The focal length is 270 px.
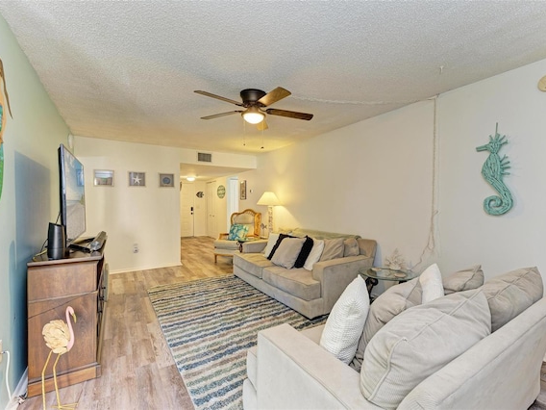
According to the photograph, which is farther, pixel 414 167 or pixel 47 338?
pixel 414 167

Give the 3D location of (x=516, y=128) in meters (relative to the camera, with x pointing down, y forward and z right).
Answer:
(-0.65, 2.24, 2.07)

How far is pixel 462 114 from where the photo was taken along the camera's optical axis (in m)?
2.59

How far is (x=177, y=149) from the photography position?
17.4 ft

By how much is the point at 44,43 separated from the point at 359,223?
359 centimetres

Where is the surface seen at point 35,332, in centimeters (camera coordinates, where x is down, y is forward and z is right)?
(86, 185, -160)

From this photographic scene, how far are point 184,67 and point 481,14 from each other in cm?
205

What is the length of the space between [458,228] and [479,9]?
6.23 feet

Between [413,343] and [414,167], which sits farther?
[414,167]

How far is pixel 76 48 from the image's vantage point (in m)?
1.95

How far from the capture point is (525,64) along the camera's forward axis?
2.16m

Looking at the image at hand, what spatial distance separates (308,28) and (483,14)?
1030 millimetres

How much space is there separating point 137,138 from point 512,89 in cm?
491

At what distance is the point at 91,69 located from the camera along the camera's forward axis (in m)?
2.25

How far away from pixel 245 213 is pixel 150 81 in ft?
12.9

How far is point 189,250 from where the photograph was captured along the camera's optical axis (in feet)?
22.5

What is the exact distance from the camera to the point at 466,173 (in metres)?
2.58

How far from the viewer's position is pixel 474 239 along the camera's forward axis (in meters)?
2.53

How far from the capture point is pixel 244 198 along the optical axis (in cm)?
679

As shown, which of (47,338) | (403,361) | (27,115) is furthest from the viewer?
(27,115)

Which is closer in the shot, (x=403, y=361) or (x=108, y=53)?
(x=403, y=361)

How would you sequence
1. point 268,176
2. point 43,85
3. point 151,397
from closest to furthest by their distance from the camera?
point 151,397, point 43,85, point 268,176

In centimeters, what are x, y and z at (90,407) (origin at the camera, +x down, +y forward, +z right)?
(127, 172, -114)
